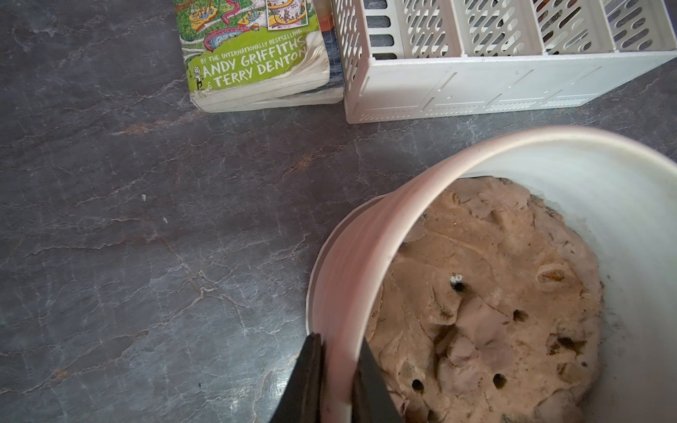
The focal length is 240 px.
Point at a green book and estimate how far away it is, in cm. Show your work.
Position in the image: (252, 44)
Edge pixels: (183, 57), (324, 43)
Apparent span = √((324 − 183)² + (57 − 43)²) = 142 px
Physical span ≈ 12.9 cm
Depth = focal length × physical span / apparent span = 240 × 12.9 / 142 = 21.8 cm
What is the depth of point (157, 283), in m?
0.22
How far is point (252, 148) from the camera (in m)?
0.25
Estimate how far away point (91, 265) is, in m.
0.21
